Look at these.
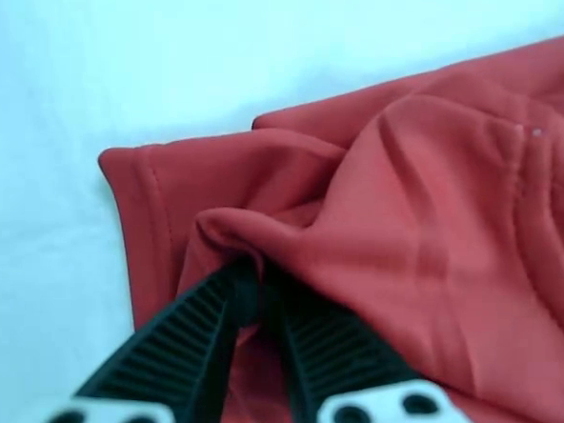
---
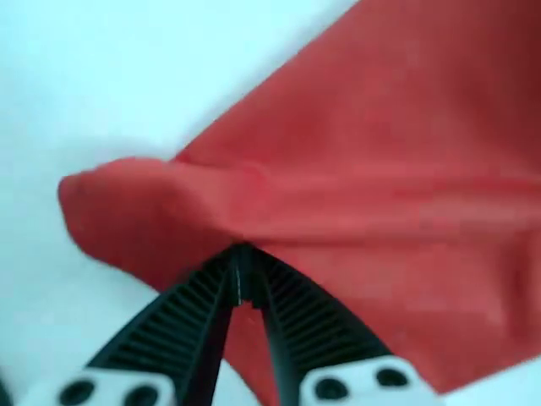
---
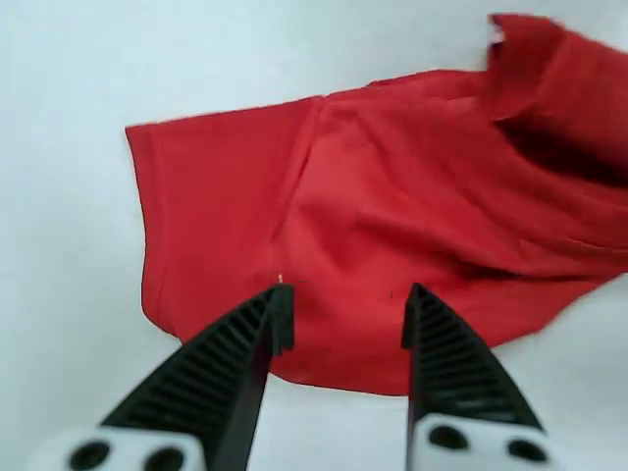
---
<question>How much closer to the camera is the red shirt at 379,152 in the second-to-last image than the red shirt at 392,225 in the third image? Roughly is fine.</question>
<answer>91 mm</answer>
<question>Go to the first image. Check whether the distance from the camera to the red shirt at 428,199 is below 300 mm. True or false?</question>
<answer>true</answer>
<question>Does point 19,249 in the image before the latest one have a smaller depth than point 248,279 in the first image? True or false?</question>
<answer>false</answer>
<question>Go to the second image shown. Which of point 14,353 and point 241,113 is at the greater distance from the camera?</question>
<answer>point 14,353</answer>
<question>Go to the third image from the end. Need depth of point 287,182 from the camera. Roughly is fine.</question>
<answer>approx. 133 mm</answer>
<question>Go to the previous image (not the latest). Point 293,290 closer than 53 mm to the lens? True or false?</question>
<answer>false</answer>
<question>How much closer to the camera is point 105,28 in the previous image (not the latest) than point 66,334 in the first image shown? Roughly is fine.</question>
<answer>37 mm</answer>
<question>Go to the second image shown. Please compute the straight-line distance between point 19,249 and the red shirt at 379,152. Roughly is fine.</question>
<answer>approx. 139 mm</answer>
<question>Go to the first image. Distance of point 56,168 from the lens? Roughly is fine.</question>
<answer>approx. 148 mm</answer>
